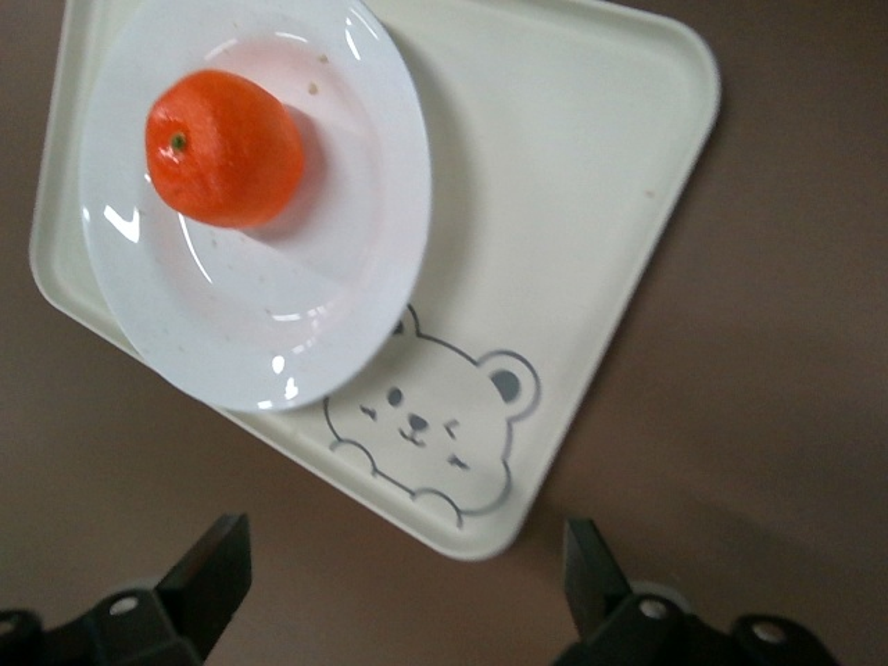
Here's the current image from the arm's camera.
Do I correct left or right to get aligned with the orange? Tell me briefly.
Left, judging by the image.
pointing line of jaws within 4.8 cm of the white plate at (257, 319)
nope
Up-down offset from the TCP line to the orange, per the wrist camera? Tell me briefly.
Shift 13.6 cm up to line up.
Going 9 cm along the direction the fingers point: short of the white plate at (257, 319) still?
yep
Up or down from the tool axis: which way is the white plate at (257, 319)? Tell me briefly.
The gripper should go up.
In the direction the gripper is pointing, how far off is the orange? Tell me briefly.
Around 9.0 cm forward.
